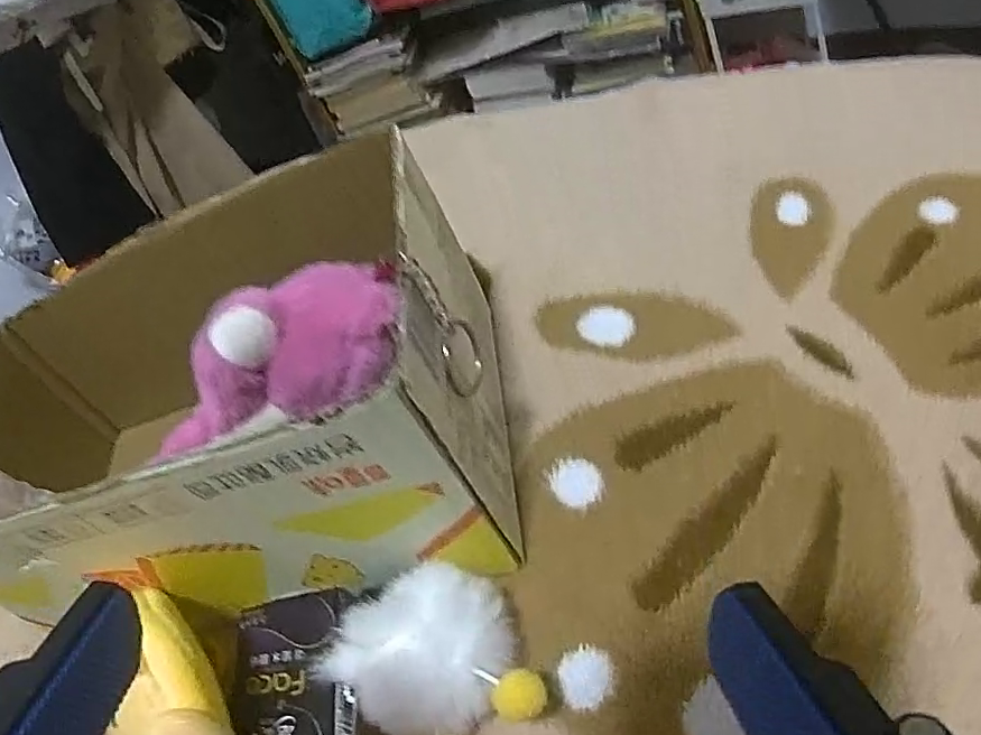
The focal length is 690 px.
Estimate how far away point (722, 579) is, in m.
0.210
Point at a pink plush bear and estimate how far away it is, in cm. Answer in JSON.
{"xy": [294, 347], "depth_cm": 18.2}
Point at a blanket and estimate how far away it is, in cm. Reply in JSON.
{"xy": [933, 431], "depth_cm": 20.4}
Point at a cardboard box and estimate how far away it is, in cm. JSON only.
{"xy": [249, 510], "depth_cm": 20.7}
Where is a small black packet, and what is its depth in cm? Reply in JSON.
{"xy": [288, 684], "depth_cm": 22.6}
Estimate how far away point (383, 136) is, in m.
0.265
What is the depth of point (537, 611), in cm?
23.4
